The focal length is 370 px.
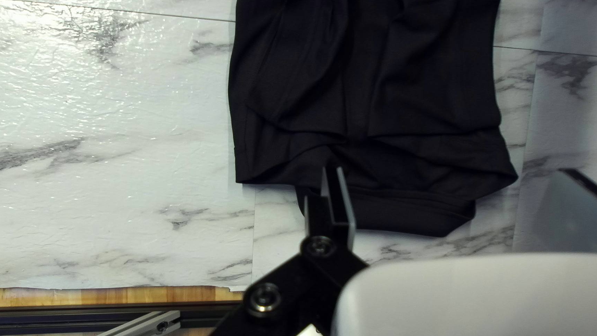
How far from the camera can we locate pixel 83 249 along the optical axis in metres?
0.36

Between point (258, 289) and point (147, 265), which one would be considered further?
point (147, 265)

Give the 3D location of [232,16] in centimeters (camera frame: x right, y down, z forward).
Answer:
(-6.4, -14.8, 35.9)

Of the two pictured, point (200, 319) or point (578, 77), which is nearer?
point (200, 319)

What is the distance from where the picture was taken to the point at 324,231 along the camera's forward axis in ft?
0.38

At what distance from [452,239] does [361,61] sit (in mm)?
229

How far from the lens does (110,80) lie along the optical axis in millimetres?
346

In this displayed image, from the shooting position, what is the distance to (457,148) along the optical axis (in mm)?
385

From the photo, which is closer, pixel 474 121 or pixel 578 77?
pixel 474 121

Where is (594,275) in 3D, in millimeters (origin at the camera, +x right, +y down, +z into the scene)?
(61, 22, 77)

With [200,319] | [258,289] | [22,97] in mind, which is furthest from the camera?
[200,319]

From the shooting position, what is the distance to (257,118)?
357mm

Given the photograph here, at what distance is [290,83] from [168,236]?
0.20 metres

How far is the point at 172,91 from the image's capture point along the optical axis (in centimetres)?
35.7

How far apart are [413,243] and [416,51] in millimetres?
208

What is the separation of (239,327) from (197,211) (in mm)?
298

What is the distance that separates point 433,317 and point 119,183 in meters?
0.35

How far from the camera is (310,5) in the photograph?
0.35 metres

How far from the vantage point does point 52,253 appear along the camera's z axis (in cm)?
35.4

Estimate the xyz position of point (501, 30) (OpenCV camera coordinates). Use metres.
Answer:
(0.221, -0.149, 0.408)

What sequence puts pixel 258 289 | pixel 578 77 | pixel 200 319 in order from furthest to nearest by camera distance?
pixel 578 77, pixel 200 319, pixel 258 289

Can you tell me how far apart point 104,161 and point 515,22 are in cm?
45.7

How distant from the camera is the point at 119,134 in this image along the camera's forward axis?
13.89 inches
